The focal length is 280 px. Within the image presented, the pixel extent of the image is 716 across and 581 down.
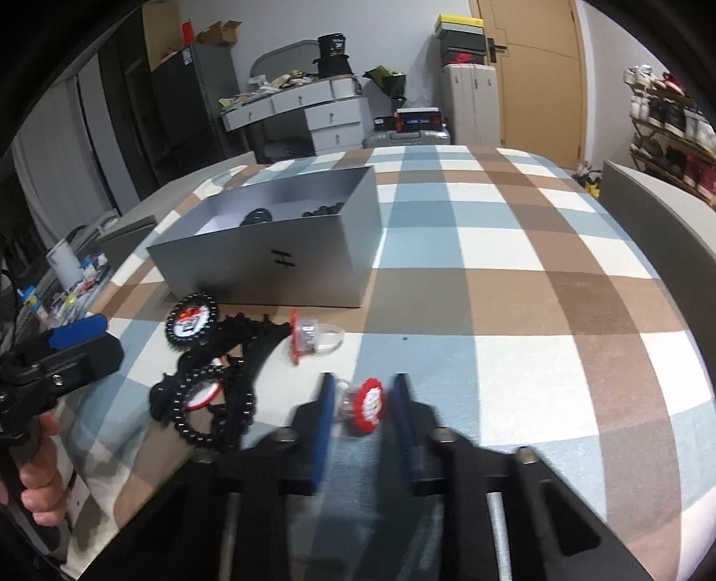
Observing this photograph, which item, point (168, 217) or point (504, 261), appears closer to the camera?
point (504, 261)

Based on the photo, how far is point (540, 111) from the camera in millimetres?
1357

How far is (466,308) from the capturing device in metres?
0.161

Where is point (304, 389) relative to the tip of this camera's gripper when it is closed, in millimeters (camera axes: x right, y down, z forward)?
(-32, 5, 8)

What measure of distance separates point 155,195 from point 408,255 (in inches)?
32.31

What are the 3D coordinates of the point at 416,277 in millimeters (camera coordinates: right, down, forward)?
(36, -23, 188)

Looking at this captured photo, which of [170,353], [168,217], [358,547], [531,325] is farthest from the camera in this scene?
[168,217]

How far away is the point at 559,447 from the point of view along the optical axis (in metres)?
0.090

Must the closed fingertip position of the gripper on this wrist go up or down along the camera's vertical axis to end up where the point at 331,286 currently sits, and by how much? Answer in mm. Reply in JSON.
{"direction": "up", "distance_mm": 51}

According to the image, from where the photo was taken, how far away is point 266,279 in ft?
0.566

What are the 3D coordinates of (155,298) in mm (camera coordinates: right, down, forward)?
(-228, -13, 236)

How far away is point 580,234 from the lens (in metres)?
0.201

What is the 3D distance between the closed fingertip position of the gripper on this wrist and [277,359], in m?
0.059

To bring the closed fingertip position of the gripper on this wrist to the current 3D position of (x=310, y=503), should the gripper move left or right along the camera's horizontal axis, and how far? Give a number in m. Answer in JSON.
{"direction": "left", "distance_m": 0.024}

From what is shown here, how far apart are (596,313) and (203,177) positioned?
0.713 meters

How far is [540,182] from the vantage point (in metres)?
0.302

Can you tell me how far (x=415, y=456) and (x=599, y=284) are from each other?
0.193m

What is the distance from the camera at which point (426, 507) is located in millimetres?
87

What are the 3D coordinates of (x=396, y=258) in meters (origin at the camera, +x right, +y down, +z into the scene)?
(0.024, -0.040, 0.209)

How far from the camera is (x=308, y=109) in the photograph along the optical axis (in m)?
1.335

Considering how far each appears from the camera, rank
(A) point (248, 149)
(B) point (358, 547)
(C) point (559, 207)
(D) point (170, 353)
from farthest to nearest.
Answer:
(A) point (248, 149)
(C) point (559, 207)
(D) point (170, 353)
(B) point (358, 547)

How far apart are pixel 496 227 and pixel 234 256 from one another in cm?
21.7

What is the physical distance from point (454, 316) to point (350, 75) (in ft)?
5.829

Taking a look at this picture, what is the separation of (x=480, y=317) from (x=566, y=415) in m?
0.076

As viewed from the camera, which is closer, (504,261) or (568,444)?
(568,444)

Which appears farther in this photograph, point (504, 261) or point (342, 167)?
point (342, 167)

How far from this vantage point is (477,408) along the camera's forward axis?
115 mm
